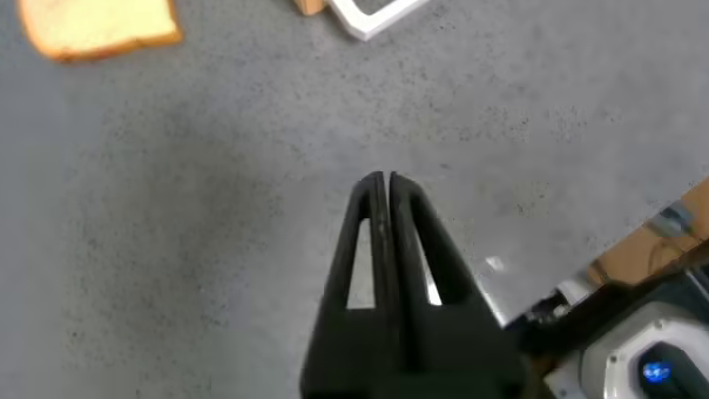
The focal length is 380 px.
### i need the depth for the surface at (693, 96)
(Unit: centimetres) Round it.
38 cm.

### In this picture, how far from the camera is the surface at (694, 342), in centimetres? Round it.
39 cm.

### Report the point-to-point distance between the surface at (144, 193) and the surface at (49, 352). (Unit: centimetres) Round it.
17 cm.

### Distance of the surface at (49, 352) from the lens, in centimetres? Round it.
34 cm.

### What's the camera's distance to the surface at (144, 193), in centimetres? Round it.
36 cm.

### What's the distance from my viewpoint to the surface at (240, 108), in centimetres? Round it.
36 cm.

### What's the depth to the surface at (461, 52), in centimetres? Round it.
37 cm.

